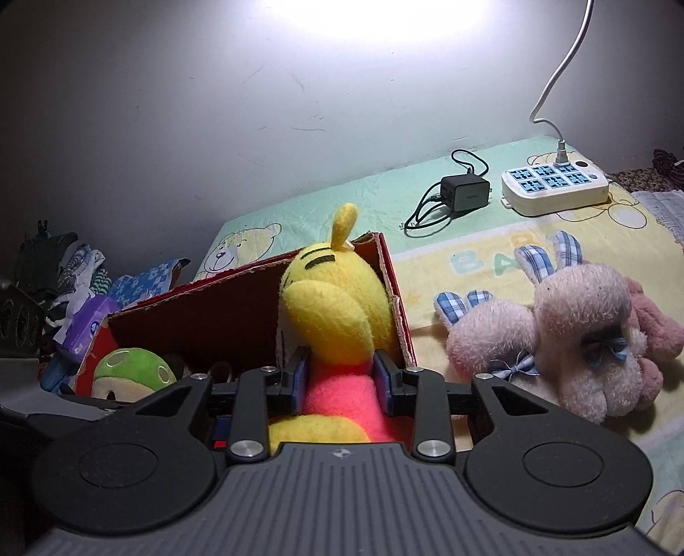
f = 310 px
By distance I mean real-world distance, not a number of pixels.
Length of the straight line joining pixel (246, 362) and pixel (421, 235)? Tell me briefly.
10.9 inches
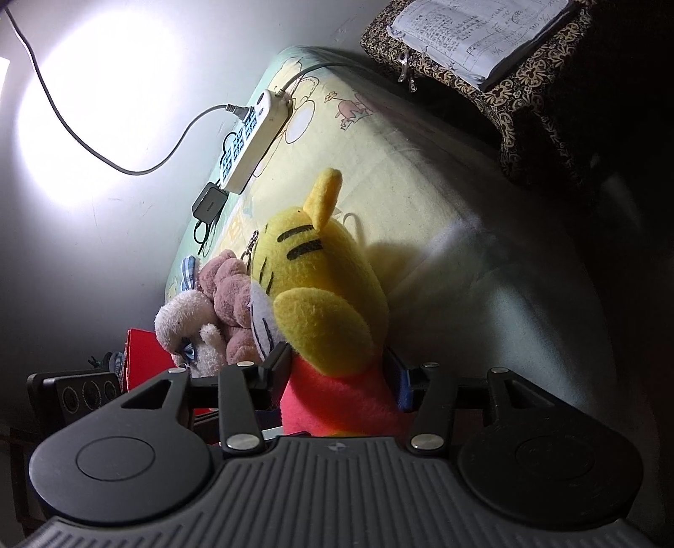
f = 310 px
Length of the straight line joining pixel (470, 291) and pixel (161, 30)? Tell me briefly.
27.0 inches
